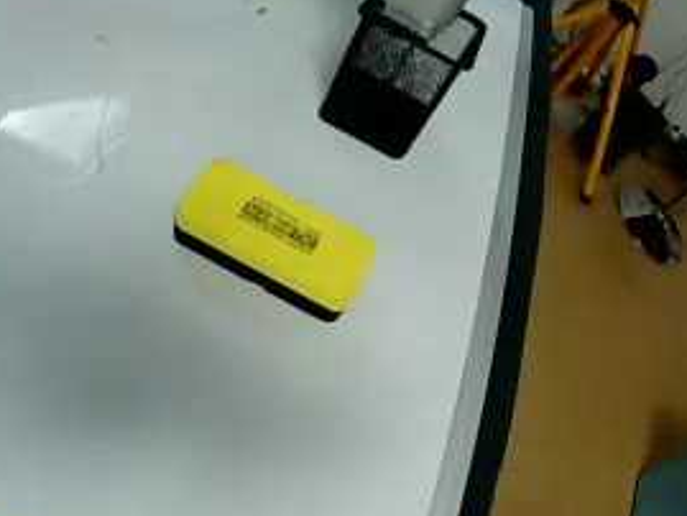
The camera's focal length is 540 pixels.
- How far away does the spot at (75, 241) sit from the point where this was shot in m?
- approx. 0.279 m
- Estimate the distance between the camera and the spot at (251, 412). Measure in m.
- approx. 0.264 m
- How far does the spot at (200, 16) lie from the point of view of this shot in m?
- approx. 0.411 m
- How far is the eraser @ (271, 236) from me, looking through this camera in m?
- approx. 0.294 m
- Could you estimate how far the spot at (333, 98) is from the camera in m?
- approx. 0.380 m
